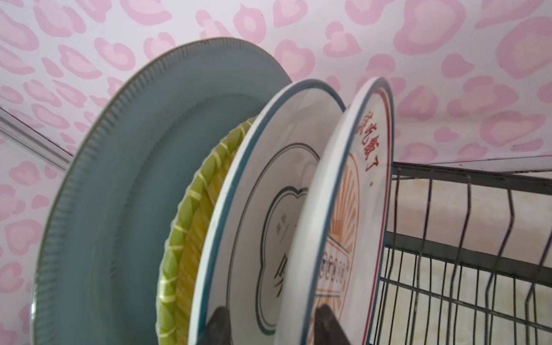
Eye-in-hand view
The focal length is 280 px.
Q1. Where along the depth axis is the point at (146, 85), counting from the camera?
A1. 10.9 centimetres.

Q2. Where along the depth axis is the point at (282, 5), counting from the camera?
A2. 31.9 centimetres.

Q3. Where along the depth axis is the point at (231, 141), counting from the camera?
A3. 13.7 centimetres.

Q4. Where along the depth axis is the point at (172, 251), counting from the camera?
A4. 12.0 centimetres.

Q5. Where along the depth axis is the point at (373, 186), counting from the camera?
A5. 21.0 centimetres.

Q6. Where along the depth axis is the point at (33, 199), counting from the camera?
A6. 64.5 centimetres.

